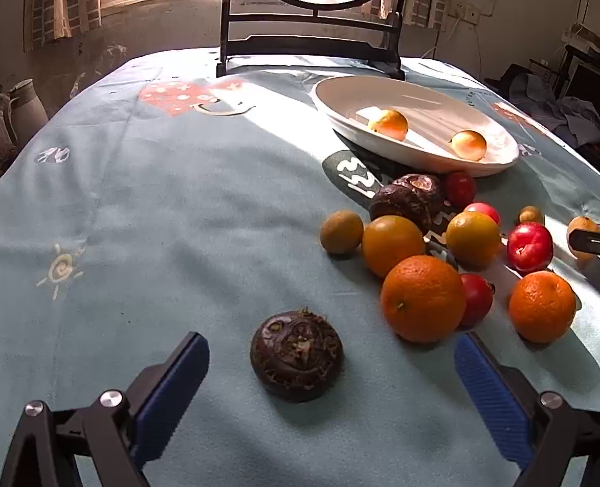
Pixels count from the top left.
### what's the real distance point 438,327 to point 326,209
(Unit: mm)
124 mm

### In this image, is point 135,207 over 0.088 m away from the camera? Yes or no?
Yes

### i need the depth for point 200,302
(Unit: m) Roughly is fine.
0.16 m

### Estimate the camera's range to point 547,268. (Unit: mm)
201 mm

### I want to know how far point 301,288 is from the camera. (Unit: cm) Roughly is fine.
18 cm

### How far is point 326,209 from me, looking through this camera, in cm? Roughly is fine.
23 cm

